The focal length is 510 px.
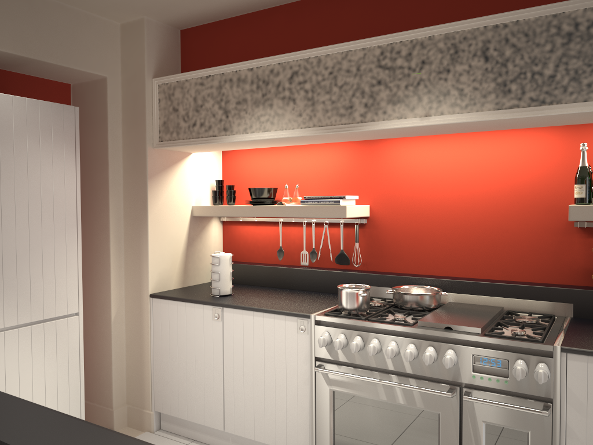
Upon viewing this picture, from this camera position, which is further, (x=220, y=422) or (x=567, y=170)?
(x=220, y=422)

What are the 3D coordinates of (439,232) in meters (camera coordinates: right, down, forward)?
(0.96, 0.08, 3.43)

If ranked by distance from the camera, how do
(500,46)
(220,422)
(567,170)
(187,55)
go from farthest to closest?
(187,55), (220,422), (567,170), (500,46)

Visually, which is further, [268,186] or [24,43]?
[268,186]

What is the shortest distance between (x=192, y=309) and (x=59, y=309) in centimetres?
84

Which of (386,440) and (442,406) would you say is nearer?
(442,406)

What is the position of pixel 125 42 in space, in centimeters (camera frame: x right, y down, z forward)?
(-126, -131, 378)

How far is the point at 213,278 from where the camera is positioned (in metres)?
3.62

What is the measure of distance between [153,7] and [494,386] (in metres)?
3.14

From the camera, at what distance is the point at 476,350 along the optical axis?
2.52m

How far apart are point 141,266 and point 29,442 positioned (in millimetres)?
2445

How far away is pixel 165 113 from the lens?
369 cm

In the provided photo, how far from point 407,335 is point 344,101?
1347mm

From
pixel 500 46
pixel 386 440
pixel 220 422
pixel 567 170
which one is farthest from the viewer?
pixel 220 422

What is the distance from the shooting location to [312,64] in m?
3.04

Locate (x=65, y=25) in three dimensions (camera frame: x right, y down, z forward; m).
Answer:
(-1.55, -1.29, 3.43)

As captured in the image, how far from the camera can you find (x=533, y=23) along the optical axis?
2.41 m

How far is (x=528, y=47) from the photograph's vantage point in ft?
7.95

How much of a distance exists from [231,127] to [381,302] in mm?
1505

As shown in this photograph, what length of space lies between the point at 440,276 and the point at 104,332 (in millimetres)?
2468

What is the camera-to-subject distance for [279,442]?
317 centimetres

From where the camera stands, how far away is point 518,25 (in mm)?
2443

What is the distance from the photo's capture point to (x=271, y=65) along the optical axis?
3195mm
